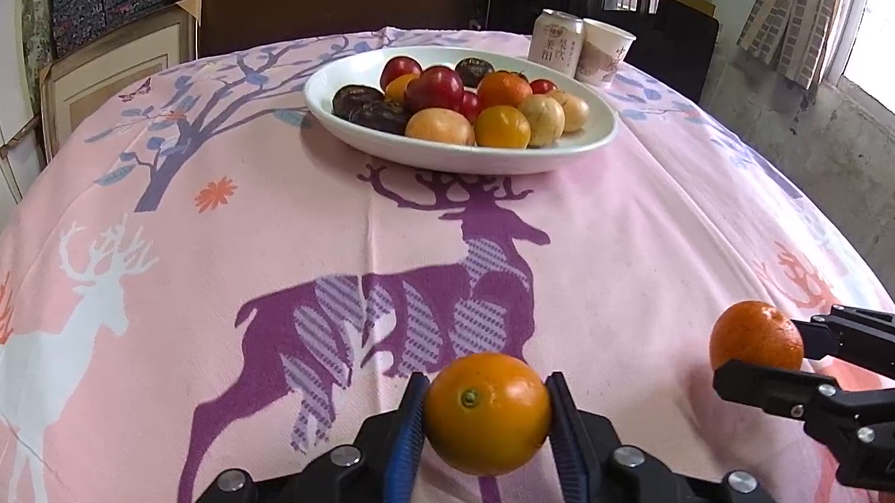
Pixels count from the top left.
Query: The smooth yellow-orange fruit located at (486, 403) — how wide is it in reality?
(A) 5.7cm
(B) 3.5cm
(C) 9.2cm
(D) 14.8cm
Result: B
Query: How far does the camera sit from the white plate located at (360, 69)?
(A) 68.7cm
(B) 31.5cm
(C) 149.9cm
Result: B
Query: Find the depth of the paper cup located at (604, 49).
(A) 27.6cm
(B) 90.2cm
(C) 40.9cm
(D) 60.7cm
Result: C
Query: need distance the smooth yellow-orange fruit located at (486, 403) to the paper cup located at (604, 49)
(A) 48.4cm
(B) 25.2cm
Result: A
